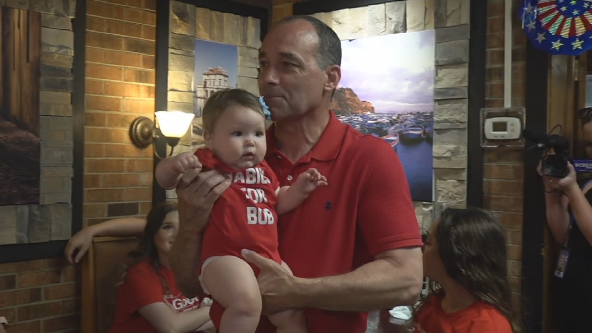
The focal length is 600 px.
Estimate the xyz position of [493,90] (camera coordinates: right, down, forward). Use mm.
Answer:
(1086, -418, 3305)

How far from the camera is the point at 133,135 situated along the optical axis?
365 cm

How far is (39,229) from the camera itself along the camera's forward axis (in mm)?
3262

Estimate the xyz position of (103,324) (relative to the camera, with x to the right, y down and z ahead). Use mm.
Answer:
(-1059, 868, 3307)

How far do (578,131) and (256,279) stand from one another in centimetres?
240

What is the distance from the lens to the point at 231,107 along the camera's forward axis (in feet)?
5.11

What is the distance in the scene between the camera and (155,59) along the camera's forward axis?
3.74m

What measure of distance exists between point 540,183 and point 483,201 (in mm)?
323

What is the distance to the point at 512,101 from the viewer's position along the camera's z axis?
324 cm

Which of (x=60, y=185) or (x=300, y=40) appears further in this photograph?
(x=60, y=185)

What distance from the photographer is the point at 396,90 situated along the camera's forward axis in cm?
364

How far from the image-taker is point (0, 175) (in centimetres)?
312

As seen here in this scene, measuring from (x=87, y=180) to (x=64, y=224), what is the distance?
0.28 metres

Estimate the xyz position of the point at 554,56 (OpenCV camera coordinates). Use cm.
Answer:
(134, -57, 312)

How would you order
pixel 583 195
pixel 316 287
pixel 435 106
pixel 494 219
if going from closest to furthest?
pixel 316 287 < pixel 494 219 < pixel 583 195 < pixel 435 106

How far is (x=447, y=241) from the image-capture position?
7.23 ft

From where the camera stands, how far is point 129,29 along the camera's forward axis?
361 cm

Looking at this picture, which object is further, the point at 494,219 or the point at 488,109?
the point at 488,109

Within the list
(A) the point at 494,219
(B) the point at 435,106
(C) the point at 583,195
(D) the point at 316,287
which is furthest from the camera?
(B) the point at 435,106

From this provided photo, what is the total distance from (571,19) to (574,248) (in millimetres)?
1122

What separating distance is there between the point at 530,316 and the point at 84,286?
243 centimetres

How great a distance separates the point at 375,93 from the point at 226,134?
2328mm

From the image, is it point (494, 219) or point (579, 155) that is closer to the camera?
point (494, 219)
